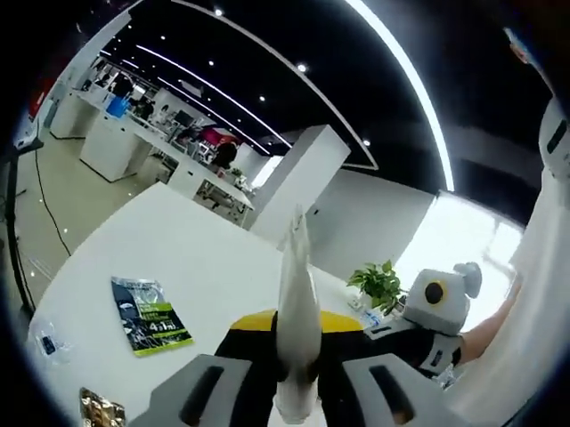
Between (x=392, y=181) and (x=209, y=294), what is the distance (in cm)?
343.7

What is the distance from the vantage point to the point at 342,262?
3001 millimetres

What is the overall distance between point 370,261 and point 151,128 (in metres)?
5.542

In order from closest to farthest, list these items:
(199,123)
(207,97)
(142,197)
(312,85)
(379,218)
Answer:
(142,197) < (312,85) < (379,218) < (207,97) < (199,123)

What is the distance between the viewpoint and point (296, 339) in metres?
0.069

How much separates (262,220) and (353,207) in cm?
169.8

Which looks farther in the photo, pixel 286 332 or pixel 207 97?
pixel 207 97

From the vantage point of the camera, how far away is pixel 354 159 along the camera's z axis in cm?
362.1

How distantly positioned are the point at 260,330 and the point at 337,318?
4.2 cm

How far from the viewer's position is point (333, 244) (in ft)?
10.840

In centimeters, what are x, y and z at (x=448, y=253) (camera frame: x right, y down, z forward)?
(208.7, 38.1, 188.3)

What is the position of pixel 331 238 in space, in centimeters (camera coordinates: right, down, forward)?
(69.3, 23.9, 338.4)

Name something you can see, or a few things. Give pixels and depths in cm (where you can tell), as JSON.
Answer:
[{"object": "round white table", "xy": [209, 267], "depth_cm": 51.5}, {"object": "dark green-printed sachet", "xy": [149, 315], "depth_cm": 21.9}, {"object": "gold foil packet", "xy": [100, 409]}]

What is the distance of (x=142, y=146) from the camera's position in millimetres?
1920

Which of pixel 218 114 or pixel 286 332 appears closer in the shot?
pixel 286 332

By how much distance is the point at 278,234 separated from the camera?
3083mm

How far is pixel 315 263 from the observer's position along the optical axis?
3.360 metres

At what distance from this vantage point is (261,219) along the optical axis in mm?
2866
